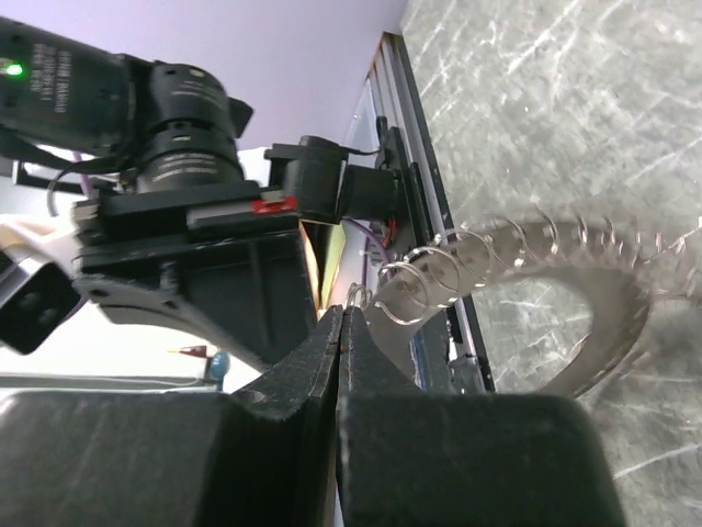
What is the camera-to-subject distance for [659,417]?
19.1 centimetres

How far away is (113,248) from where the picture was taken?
0.623ft

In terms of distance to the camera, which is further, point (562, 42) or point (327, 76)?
point (327, 76)

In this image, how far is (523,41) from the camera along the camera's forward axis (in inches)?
12.62

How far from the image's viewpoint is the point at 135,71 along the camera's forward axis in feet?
0.789

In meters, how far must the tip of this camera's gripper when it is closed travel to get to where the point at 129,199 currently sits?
0.114

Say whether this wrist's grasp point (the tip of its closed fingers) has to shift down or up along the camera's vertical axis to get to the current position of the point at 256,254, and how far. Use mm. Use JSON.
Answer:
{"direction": "up", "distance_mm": 22}

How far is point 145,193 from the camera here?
19.3 centimetres

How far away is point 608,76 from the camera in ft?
0.791

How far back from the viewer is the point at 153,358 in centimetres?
246.2

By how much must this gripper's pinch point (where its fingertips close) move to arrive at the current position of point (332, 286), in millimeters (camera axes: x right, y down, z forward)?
(-42, 26, 623)

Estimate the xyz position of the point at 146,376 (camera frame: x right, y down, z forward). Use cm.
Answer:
(-119.7, 64.5, 240.6)

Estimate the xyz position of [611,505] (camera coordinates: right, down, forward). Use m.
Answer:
(0.017, 0.016, 0.029)

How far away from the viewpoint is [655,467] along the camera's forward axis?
19.0cm

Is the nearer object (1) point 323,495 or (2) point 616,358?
(1) point 323,495

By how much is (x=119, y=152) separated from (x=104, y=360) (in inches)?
102.09

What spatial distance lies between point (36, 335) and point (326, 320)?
0.178 meters

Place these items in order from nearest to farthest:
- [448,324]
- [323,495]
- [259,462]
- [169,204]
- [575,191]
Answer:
[259,462]
[323,495]
[169,204]
[575,191]
[448,324]

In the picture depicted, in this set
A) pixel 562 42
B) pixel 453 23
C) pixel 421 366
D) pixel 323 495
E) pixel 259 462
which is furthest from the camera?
pixel 453 23

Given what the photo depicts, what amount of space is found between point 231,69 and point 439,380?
577 millimetres

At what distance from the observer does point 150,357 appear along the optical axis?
246.2cm

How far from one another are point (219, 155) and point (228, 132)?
0.030 m

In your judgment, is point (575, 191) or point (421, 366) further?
point (421, 366)

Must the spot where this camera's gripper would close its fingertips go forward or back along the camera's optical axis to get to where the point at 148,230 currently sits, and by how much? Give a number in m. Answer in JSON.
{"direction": "forward", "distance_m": 0.045}

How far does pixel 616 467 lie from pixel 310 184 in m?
0.343

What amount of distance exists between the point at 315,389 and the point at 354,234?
0.603 metres

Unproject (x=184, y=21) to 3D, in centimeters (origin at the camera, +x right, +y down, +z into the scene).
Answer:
(-25.1, -34.5, 61.3)
